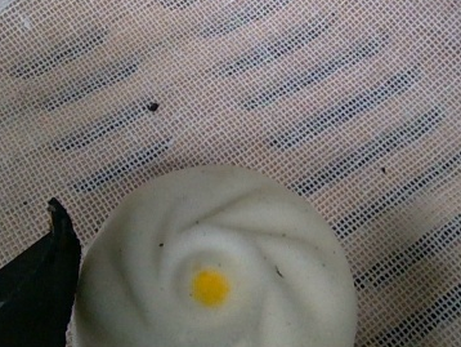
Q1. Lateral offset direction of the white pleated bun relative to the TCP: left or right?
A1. Left.

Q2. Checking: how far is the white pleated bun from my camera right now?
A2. I'd say 86 mm.

